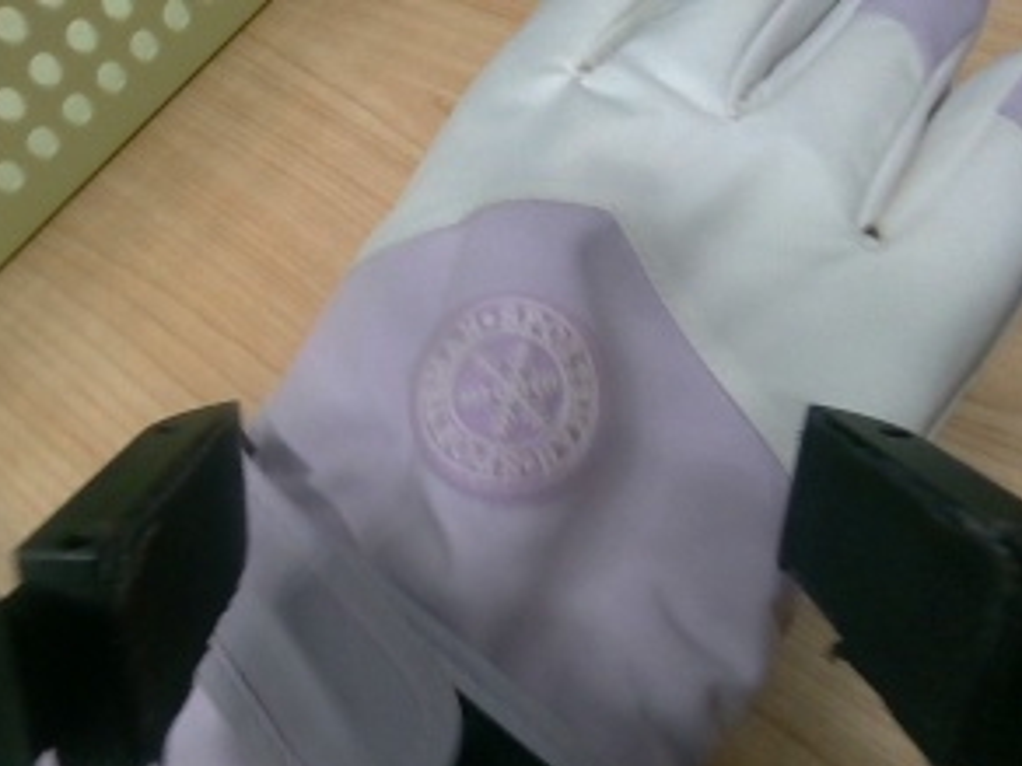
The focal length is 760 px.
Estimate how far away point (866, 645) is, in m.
0.080
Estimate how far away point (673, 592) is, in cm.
9.3
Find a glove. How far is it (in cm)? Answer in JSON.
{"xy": [715, 232], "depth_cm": 10.8}
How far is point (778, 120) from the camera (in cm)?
11.3
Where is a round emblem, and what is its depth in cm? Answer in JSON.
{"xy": [505, 386], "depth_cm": 9.4}
